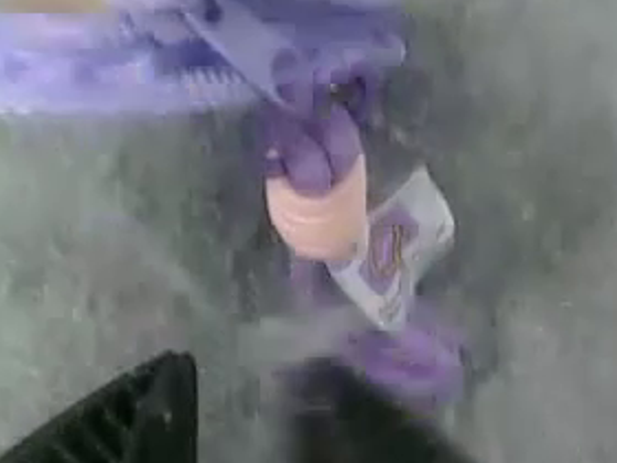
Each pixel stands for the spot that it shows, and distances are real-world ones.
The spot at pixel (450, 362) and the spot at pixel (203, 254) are 3.0 in apart.
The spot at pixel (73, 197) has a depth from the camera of 11.8 in.
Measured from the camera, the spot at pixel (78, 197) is 11.8 in away.
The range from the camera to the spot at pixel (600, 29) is 11.7 in.
